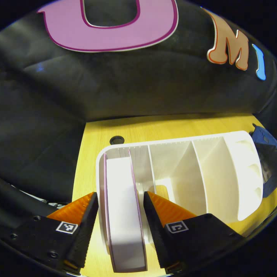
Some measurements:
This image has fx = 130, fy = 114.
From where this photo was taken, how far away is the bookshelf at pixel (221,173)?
approximately 0.215 m
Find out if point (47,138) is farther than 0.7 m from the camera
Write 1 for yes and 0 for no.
0
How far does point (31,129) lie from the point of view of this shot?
approximately 0.271 m
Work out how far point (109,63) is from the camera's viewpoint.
approximately 0.228 m
